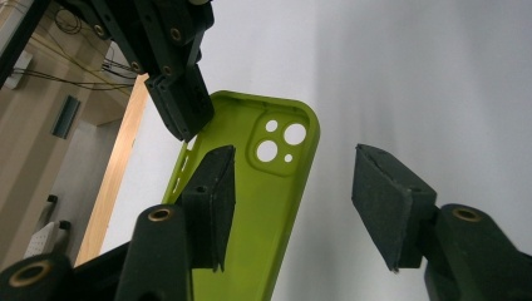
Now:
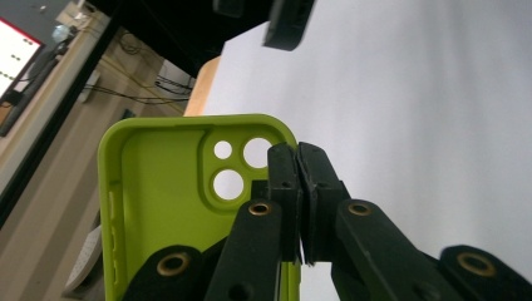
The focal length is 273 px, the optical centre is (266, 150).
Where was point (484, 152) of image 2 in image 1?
[416, 136]
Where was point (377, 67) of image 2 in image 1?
[321, 51]
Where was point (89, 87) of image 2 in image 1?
[20, 71]
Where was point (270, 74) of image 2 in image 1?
[216, 58]
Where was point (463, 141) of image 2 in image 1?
[398, 125]
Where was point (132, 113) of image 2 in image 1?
[77, 100]
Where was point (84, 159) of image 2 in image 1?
[21, 153]
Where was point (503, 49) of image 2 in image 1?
[434, 35]
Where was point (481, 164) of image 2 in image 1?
[412, 148]
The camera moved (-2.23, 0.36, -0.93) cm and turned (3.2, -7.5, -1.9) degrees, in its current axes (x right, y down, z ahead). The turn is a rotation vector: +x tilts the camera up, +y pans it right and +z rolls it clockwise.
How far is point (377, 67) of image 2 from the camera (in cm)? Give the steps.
In image 1: (321, 51)
Lens distortion: small
Without the rotation = (321, 51) rotated by (-3.2, 7.5, 1.9) degrees = (361, 67)
Disparity in x = 361 - 377 = -16 px
Pixels from centre = 361 - 266 = 95 px
Depth = (focal length * move right - pixels from centre * move ahead) / disparity = (273 * (-2.23) - 95 * (-0.93)) / (-16) = (-608.79 - (-88.35)) / (-16) = -520.44 / (-16) = 32.5 cm
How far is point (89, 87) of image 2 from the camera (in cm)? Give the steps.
In image 1: (20, 71)
Lens distortion: small
Without the rotation = (20, 71) rotated by (-3.2, 7.5, 1.9) degrees = (83, 87)
Disparity in x = 83 - 89 = -6 px, too small to triangulate
Estimated depth ~ 132.5 cm
